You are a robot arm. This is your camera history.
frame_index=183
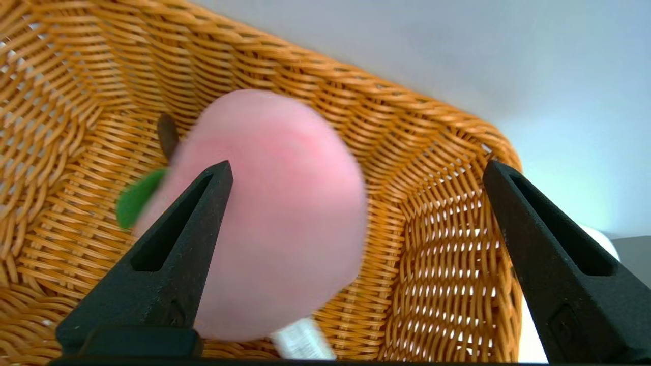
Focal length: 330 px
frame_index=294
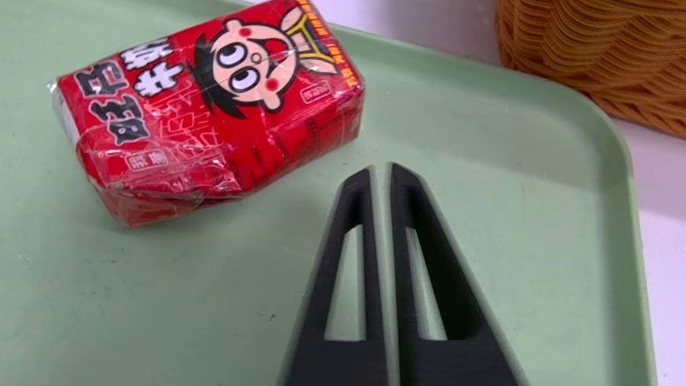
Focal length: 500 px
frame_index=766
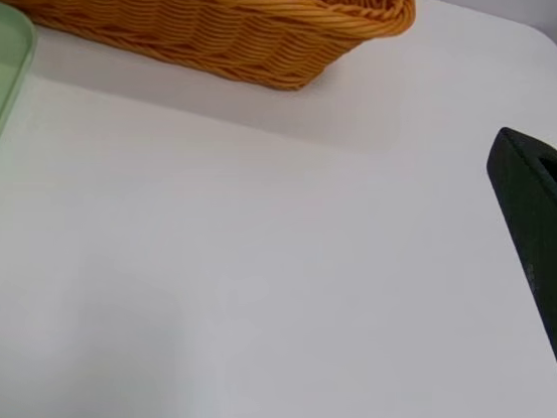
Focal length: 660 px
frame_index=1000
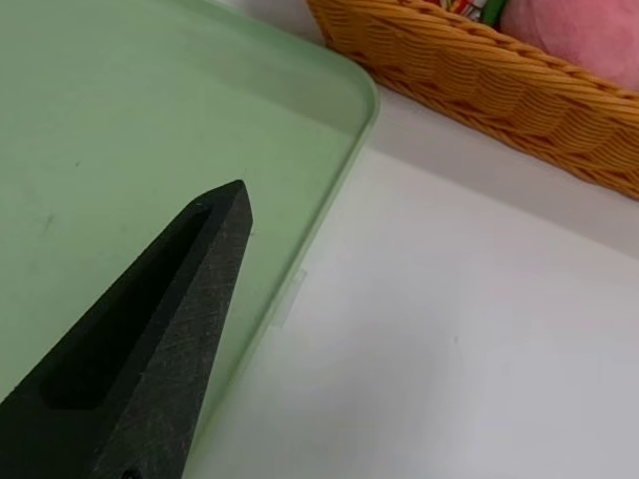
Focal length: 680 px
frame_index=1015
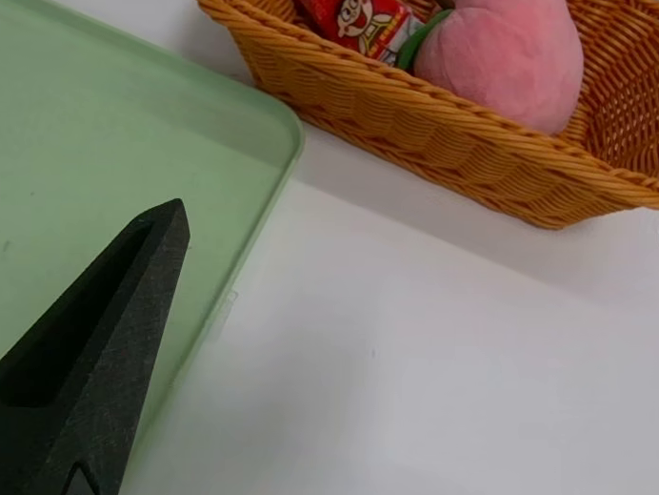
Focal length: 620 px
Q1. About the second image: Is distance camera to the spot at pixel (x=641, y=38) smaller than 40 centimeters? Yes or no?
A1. yes

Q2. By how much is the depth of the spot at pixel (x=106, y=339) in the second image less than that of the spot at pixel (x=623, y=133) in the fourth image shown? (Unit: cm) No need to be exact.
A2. 17 centimeters

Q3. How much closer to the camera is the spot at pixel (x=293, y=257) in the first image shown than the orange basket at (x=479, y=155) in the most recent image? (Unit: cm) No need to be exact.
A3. 21 centimeters

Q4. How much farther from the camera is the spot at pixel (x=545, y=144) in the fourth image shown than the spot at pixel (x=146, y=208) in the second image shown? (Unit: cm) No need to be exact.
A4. 21 centimeters

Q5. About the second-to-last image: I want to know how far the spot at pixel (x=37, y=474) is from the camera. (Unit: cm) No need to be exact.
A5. around 7 centimeters

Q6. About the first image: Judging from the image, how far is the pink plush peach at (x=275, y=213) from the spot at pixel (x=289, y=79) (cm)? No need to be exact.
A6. around 9 centimeters

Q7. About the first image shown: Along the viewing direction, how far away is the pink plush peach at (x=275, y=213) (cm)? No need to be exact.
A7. around 13 centimeters

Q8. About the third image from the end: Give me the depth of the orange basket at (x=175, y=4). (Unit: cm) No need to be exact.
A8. around 36 centimeters

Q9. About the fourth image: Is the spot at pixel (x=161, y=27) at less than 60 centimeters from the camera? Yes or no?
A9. yes

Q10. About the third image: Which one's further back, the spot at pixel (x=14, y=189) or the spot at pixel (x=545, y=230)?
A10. the spot at pixel (x=14, y=189)

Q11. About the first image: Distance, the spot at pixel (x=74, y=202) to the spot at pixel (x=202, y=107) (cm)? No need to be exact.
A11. around 10 centimeters

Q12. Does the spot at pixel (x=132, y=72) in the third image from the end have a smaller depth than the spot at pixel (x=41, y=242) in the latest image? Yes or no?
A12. no

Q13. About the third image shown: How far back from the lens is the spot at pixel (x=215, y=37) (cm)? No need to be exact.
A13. around 39 centimeters

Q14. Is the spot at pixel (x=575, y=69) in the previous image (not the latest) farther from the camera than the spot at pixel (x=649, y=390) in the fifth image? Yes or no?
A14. no

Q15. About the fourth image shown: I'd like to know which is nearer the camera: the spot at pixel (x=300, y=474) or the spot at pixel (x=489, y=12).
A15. the spot at pixel (x=300, y=474)

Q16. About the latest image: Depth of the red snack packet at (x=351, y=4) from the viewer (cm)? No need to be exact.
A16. around 38 centimeters

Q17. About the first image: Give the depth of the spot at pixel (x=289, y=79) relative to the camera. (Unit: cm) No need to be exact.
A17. around 18 centimeters

